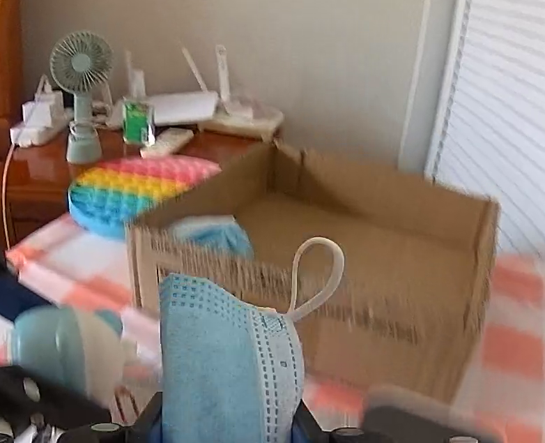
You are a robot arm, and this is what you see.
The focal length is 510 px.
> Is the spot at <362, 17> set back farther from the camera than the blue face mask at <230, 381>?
Yes
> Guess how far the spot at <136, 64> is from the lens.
Approximately 1048 mm
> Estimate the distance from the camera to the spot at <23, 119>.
Approximately 910 mm
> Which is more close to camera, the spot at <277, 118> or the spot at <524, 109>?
The spot at <524, 109>
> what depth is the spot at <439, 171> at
Approximately 1074 mm
